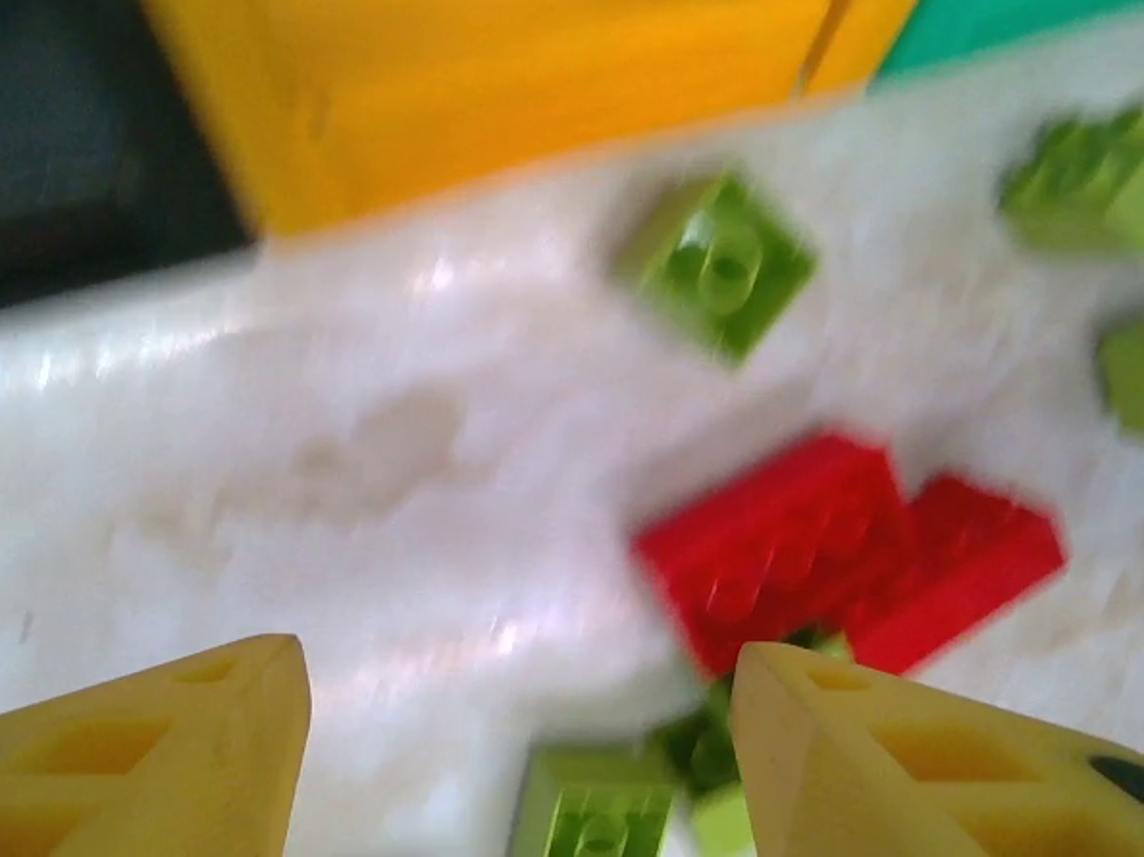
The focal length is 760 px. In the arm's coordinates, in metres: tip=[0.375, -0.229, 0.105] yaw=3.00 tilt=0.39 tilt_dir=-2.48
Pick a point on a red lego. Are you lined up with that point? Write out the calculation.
Red lego: pixel (769, 553)
Going straight down, the gripper lands at: (416, 483)
Gap right in the picture: about 0.080 m
Gap up in the picture: about -0.016 m
Picture right, in the arm's axes = (cos(yaw), sin(yaw)) = (cos(3.00), sin(3.00)) = (-0.990, 0.141)
Picture up, in the arm's axes = (-sin(yaw), cos(yaw)) = (-0.141, -0.990)
Move = gap right * picture right + gap up * picture up = 0.080 * (-0.990, 0.141) + (-0.016) * (-0.141, -0.990) = (-0.077, 0.027) m
New position = tip + move = (0.375, -0.229) + (-0.077, 0.027) = (0.298, -0.202) m
Distance to move = sqrt((-0.077)^2 + 0.027^2) = 0.082 m
Lined up (within 0.02 m)? 0.082 >= 0.02, so no
